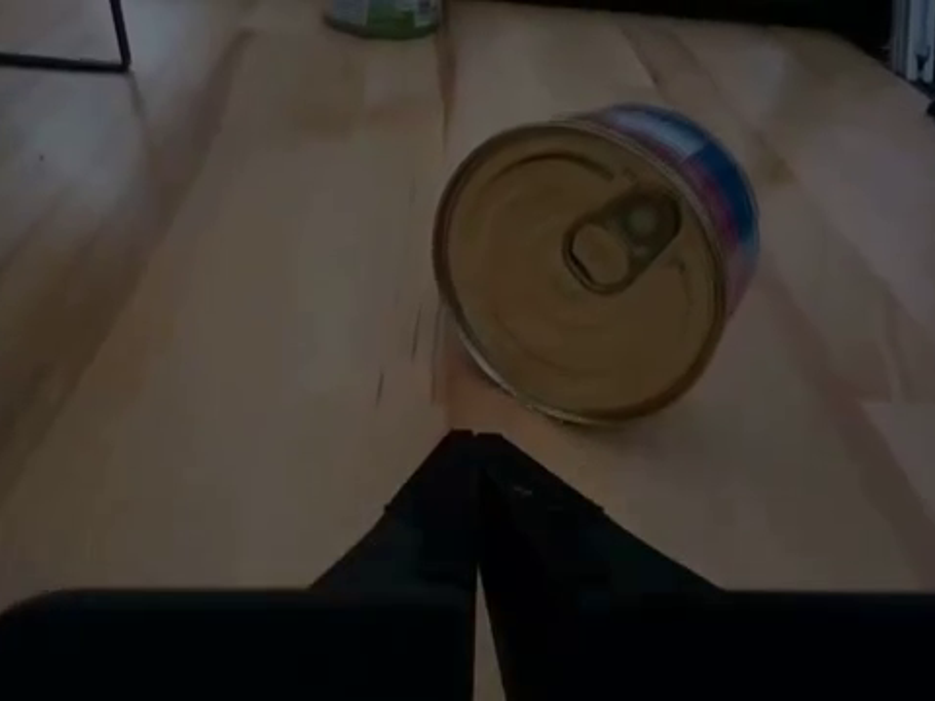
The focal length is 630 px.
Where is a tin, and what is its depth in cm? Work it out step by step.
Location: (598, 240)
Edges: (445, 301), (756, 232)
Apparent size = √((756 - 445)² + (301 - 232)²) = 319 px
True size ≈ 8.7 cm
Distance = focal length · true size / apparent size = 630 · 8.7 / 319 = 17.2 cm
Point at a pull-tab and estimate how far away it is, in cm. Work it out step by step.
Location: (637, 222)
Edges: (577, 279), (665, 191)
Apparent size = √((665 - 577)² + (279 - 191)²) = 124 px
True size ≈ 3.3 cm
Distance = focal length · true size / apparent size = 630 · 3.3 / 124 = 16.8 cm
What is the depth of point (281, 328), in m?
0.216
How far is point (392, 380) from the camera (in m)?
0.203
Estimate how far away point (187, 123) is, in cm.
32.0
